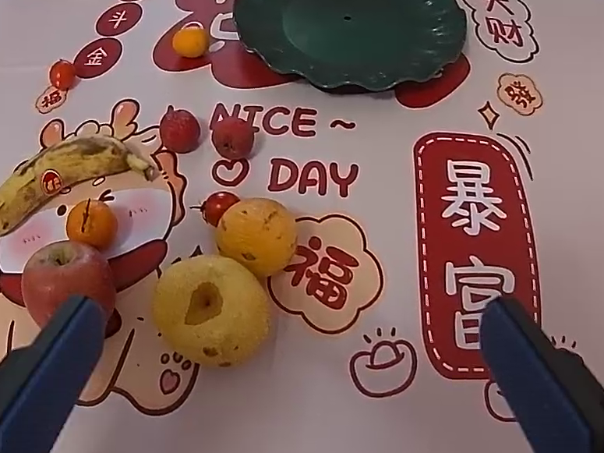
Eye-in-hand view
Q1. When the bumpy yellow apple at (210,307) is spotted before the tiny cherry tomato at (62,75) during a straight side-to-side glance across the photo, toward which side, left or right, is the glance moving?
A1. Left

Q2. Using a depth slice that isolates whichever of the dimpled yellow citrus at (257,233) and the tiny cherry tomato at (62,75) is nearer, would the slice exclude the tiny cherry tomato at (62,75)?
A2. Yes

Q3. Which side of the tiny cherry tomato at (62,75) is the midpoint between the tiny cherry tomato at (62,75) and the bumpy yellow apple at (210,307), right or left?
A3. Right

